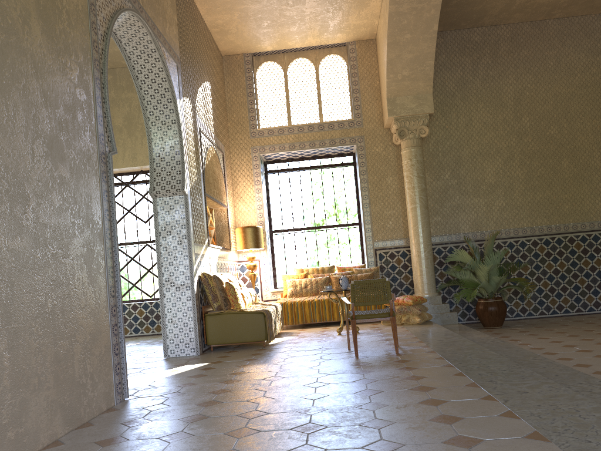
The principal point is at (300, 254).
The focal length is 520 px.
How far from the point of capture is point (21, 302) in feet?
14.9

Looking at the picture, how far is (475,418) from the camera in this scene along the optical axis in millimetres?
4462

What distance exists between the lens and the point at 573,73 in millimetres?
14566

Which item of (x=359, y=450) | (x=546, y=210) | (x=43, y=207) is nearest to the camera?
(x=359, y=450)

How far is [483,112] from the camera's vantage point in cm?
1470

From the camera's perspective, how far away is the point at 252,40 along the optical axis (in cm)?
1445

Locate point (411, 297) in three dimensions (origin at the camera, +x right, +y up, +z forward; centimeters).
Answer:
(265, -103, 1243)

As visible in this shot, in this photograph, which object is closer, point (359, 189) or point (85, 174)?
point (85, 174)

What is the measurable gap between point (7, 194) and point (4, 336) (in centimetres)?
121

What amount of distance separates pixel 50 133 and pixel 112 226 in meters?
1.57

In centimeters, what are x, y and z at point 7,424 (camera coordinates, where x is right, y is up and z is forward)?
(-237, -137, 420)

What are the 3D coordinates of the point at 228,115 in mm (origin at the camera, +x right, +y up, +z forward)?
(-2117, 4046, 15180)

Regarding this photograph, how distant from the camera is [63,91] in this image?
220 inches

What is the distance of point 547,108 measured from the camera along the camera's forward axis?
47.9 feet

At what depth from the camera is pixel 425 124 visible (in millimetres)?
13795

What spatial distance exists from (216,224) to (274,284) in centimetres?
323

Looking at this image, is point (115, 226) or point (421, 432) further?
point (115, 226)

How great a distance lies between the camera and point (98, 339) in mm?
5919

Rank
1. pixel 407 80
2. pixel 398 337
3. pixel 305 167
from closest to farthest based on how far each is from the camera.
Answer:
pixel 398 337 → pixel 407 80 → pixel 305 167

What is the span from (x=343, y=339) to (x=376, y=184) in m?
5.78

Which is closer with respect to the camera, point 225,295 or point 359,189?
point 225,295

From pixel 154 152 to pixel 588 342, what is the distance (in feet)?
29.8

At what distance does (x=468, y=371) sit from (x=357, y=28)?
10941 mm
